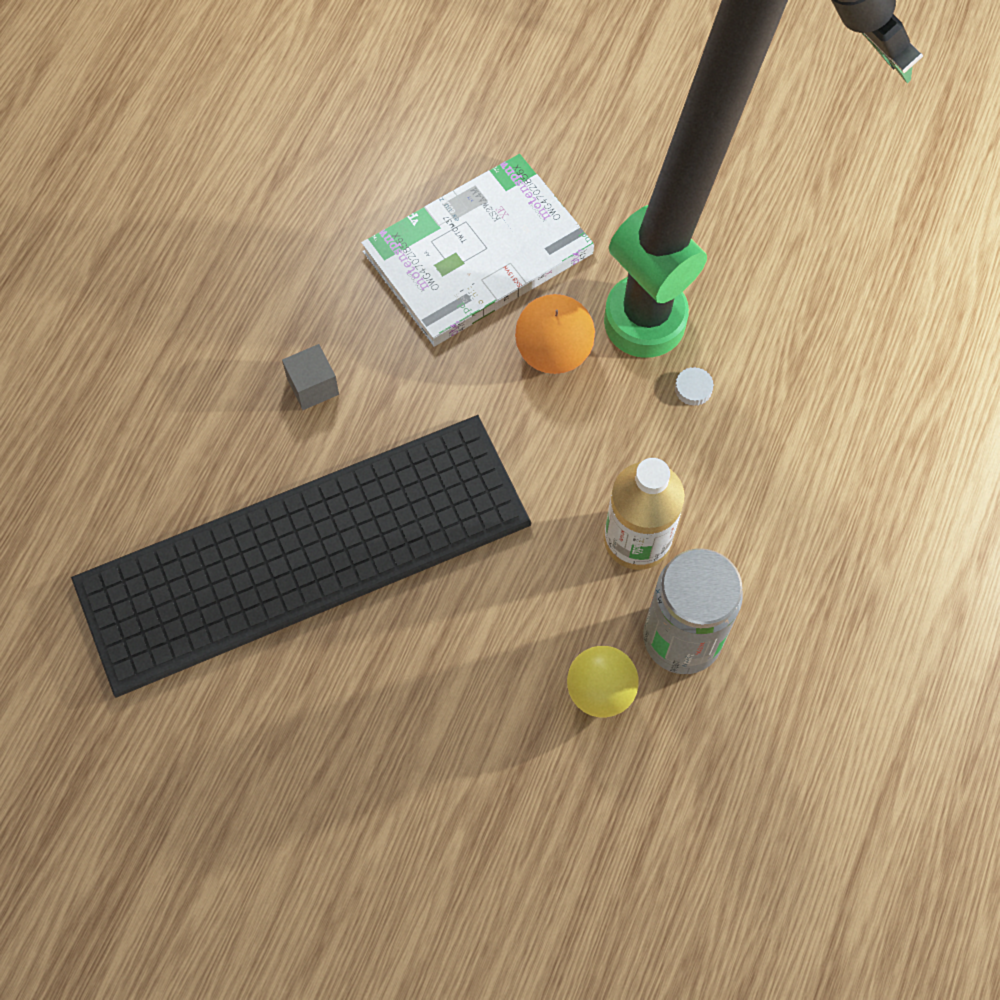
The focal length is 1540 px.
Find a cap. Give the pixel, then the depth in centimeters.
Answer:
(694, 386), 158.7 centimeters

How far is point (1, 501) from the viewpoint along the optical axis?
1.544 m

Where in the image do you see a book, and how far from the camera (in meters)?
(477,249), 1.642 meters

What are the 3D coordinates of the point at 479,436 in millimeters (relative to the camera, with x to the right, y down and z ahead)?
(-21, -64, 1557)

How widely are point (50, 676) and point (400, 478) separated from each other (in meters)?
0.387

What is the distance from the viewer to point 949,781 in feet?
4.723

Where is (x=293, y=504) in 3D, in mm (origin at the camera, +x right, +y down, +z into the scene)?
(-205, 4, 1526)

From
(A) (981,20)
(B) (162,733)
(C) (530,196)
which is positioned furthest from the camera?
(A) (981,20)

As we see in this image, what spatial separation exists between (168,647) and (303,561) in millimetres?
152

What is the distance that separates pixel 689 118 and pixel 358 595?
546 mm

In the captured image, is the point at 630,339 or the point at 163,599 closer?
the point at 163,599

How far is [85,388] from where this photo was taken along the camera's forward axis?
159.4 cm

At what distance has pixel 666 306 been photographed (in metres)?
1.558

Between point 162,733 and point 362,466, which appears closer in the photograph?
point 162,733

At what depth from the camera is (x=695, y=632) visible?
1.359 metres

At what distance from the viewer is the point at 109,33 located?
1.774 metres

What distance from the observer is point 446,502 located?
1.528 m

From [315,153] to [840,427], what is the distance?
25.53 inches

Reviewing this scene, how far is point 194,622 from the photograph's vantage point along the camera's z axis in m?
1.477
